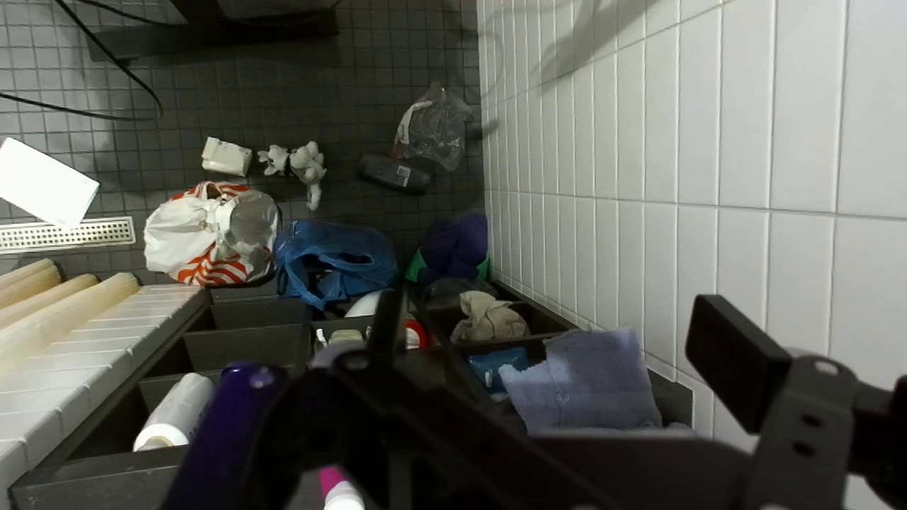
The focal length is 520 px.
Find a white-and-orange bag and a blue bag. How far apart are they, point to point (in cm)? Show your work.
White-and-orange bag: at (212, 225), depth ≈ 109.5 cm
Blue bag: at (341, 250), depth ≈ 126.2 cm
Offset across the image ≈ 24.1 cm
Depth offset = 126.2 - 109.5 = 16.7 cm
Straight-line distance = √(offset across the image² + depth offset²) = √(24.1² + 16.7²) = 29.3 cm
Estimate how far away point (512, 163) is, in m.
1.36
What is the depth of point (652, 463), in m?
0.09
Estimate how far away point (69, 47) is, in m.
1.29
